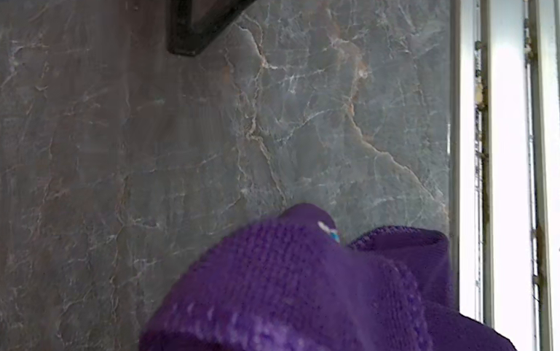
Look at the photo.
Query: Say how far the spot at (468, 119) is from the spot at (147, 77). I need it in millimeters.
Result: 215 mm
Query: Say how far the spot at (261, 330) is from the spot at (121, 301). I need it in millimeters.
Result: 255 mm
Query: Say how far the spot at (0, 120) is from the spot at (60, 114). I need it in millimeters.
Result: 46 mm
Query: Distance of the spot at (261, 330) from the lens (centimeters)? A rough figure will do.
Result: 8 cm
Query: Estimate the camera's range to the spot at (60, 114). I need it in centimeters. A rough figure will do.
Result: 34 cm
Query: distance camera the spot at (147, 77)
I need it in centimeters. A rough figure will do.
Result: 34 cm
